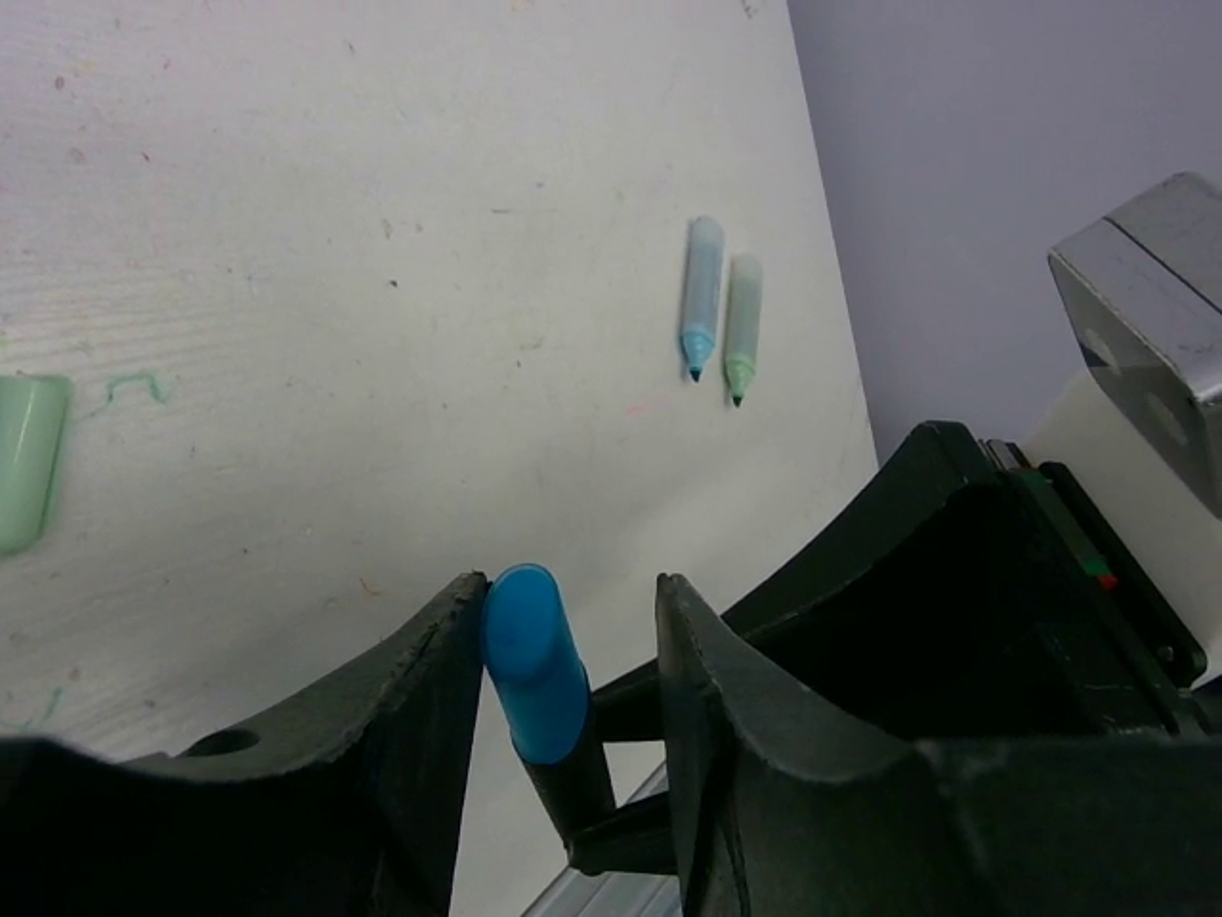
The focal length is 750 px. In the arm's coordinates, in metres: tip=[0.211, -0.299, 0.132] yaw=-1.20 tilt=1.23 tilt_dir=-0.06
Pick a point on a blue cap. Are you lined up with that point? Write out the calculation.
Blue cap: pixel (531, 660)
Going straight down, the gripper lands at: (276, 592)
Gap right in the picture ~ -0.013 m (measured in the arm's xy plane; from this camera angle, the point appears right of the landing spot)
Gap up in the picture ~ -0.013 m
Picture right, in the arm's axes = (cos(yaw), sin(yaw)) = (cos(-1.20), sin(-1.20)) = (0.362, -0.932)
Picture up, in the arm's axes = (-sin(yaw), cos(yaw)) = (0.932, 0.362)
Move = gap right * picture right + gap up * picture up = -0.013 * (0.362, -0.932) + (-0.013) * (0.932, 0.362) = (-0.017, 0.007) m
New position = tip + move = (0.211, -0.299) + (-0.017, 0.007) = (0.194, -0.292) m
Length of the move = sqrt((-0.017)**2 + 0.007**2) = 0.018 m
Lined up (within 0.02 m)? 0.018 < 0.02, so yes
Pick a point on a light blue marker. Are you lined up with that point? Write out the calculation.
Light blue marker: pixel (707, 239)
Going straight down, the gripper lands at: (276, 592)
Gap right in the picture ~ 0.234 m
Gap up in the picture ~ 0.208 m
Picture right, in the arm's axes = (cos(yaw), sin(yaw)) = (cos(-1.20), sin(-1.20)) = (0.362, -0.932)
Picture up, in the arm's axes = (-sin(yaw), cos(yaw)) = (0.932, 0.362)
Move = gap right * picture right + gap up * picture up = 0.234 * (0.362, -0.932) + 0.208 * (0.932, 0.362) = (0.279, -0.143) m
New position = tip + move = (0.211, -0.299) + (0.279, -0.143) = (0.490, -0.442) m
Length of the move = sqrt(0.279**2 + (-0.143)**2) = 0.314 m
Lined up (within 0.02 m)? 0.314 >= 0.02, so no
